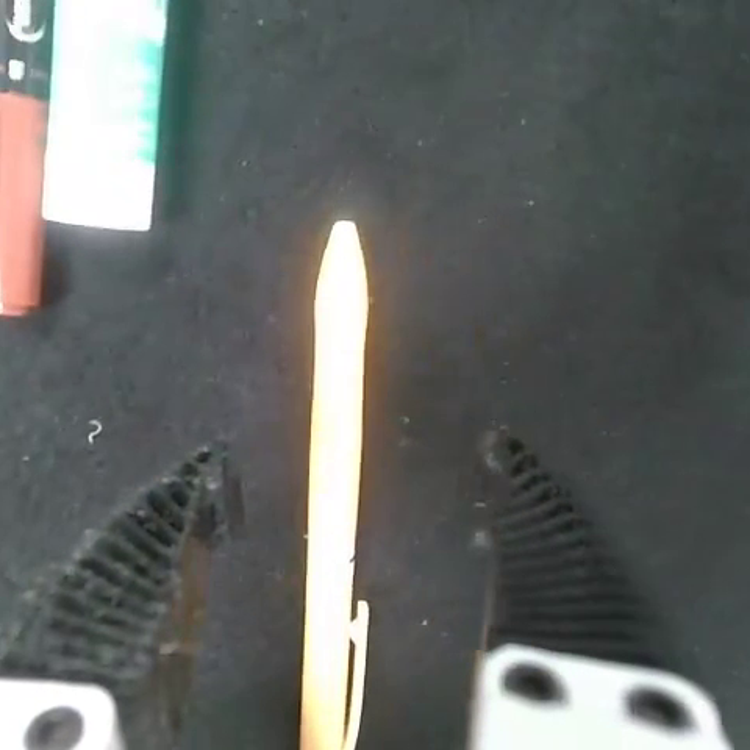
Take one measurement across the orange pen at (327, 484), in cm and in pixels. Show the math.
Real span ≈ 1.2 cm
Edges: (307, 484), (359, 486)
Span in pixels = sqrt((359 - 307)^2 + (486 - 484)^2) = 52 px
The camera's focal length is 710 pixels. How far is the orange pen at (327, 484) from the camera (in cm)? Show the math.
Depth = focal length * real span / span in pixels = 710 * 1.2 / 52 = 16.4 cm
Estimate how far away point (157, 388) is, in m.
0.152
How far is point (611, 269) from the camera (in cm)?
15.9
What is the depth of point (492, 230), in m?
0.154
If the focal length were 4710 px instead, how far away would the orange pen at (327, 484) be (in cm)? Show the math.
Depth = focal length * real span / span in pixels = 4710 * 1.2 / 52 = 108.7 cm
